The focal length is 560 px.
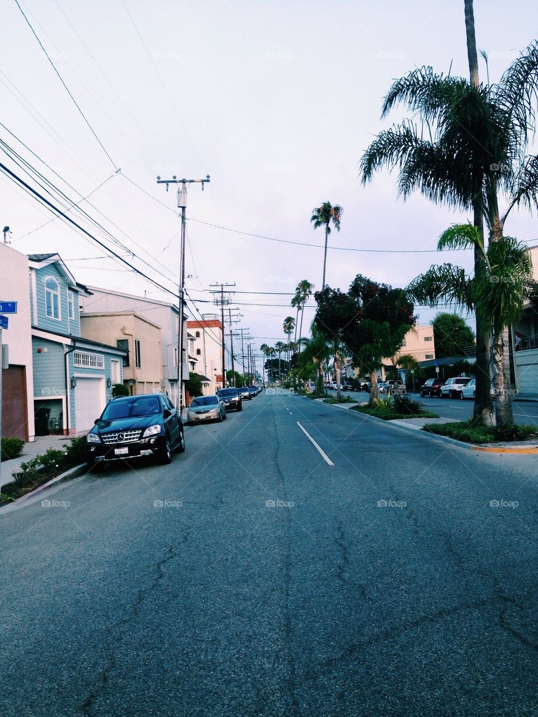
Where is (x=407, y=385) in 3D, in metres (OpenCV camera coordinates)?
(17.14, 3.39, 69.56)

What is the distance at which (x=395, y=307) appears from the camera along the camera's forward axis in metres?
29.7

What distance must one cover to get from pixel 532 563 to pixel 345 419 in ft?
66.7

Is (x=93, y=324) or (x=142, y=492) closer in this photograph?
(x=142, y=492)

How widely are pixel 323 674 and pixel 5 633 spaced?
2.42 meters

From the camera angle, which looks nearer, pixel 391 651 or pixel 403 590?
pixel 391 651

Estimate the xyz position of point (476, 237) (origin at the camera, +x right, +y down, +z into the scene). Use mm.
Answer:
(5039, -2932, 13703)

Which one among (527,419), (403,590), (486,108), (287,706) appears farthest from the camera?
(527,419)

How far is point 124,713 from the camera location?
3.01 m

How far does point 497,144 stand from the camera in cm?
1388

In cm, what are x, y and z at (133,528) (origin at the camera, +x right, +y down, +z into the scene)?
(-170, 212, 703)

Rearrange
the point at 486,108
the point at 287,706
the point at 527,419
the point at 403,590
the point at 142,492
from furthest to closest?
the point at 527,419 > the point at 486,108 > the point at 142,492 > the point at 403,590 > the point at 287,706

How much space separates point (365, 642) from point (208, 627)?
112 cm

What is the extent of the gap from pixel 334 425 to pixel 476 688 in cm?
1926

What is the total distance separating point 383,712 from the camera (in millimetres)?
2924

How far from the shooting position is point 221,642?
3.77 m

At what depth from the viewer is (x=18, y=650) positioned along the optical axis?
3850 mm

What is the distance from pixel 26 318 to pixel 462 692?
2025cm

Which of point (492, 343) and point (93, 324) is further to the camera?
point (93, 324)

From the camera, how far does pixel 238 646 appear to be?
3688 millimetres

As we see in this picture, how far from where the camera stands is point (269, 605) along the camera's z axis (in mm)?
4379

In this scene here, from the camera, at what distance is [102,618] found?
4.30 meters

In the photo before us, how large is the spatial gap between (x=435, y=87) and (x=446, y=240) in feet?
13.9
